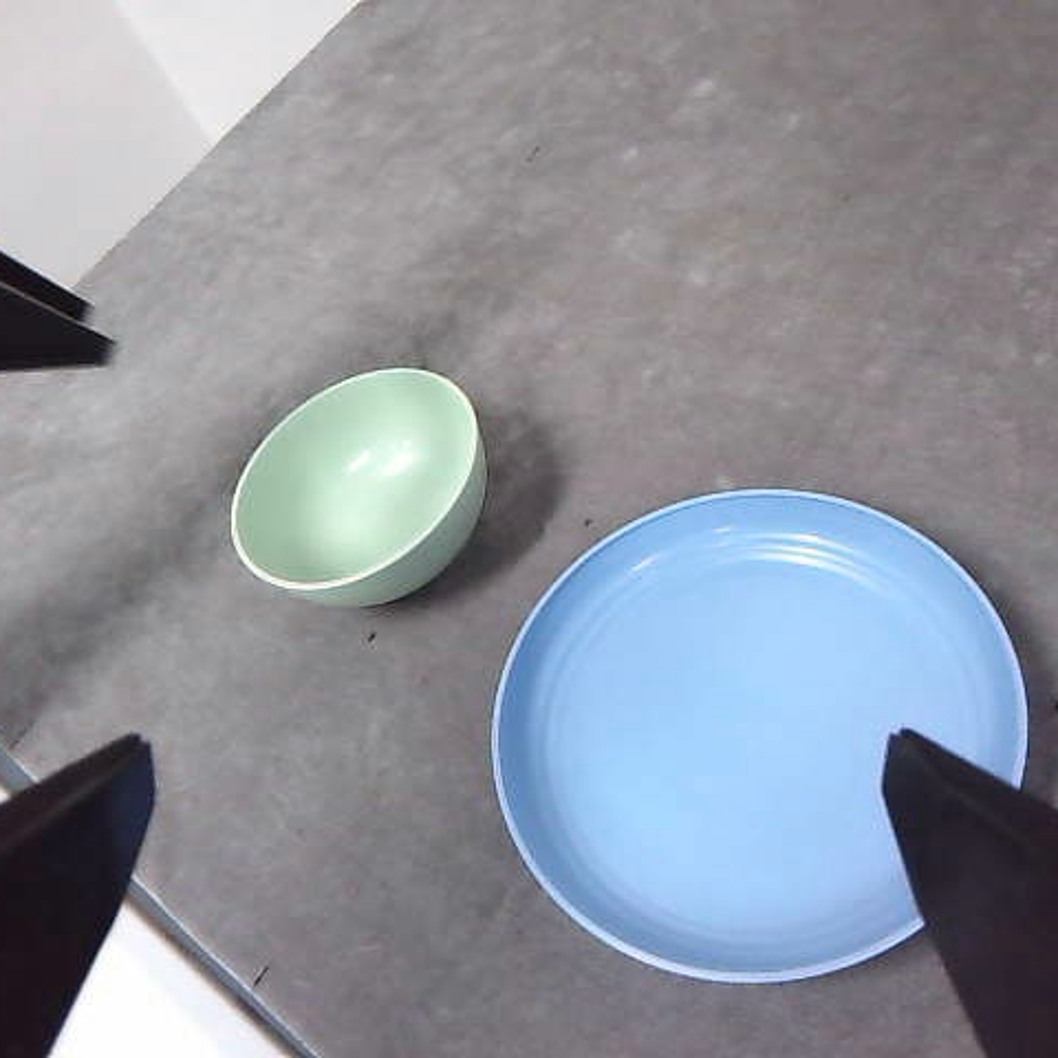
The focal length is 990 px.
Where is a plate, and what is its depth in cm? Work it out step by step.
Location: (761, 728)
Edge pixels: (603, 940), (902, 525)
Apparent size = sqrt((902 - 603)**2 + (940 - 525)**2) = 511 px
Physical size ~ 19.6 cm
Distance from the camera = focal length * physical size / apparent size = 990 * 19.6 / 511 = 38.0 cm
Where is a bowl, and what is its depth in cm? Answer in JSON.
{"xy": [358, 486], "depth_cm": 55.5}
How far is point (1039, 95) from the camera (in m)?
0.537
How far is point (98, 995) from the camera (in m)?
0.434
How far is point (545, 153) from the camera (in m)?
0.675
